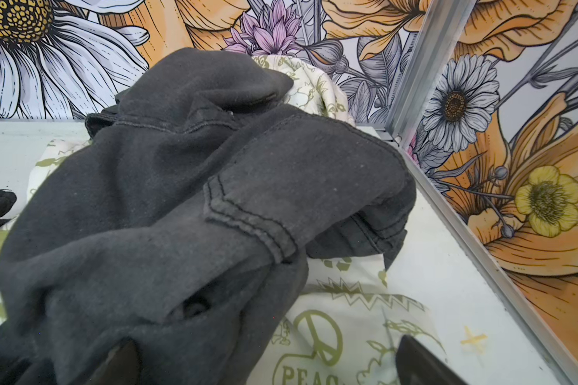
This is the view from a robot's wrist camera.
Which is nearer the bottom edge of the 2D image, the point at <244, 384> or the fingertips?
the point at <244, 384>
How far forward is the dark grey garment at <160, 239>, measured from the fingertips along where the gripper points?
roughly 1.2 cm
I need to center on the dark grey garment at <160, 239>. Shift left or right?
left
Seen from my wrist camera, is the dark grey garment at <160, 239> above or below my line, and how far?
up: 3.8 cm
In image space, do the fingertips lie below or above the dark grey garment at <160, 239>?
below
